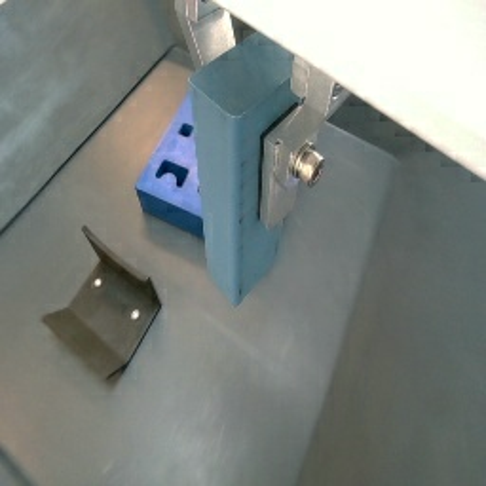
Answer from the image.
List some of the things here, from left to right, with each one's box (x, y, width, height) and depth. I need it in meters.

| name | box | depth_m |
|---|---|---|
| black metal bracket | [44, 226, 117, 154] | 0.432 |
| blue plastic block | [137, 95, 66, 142] | 0.474 |
| blue plastic block | [190, 34, 106, 270] | 0.103 |

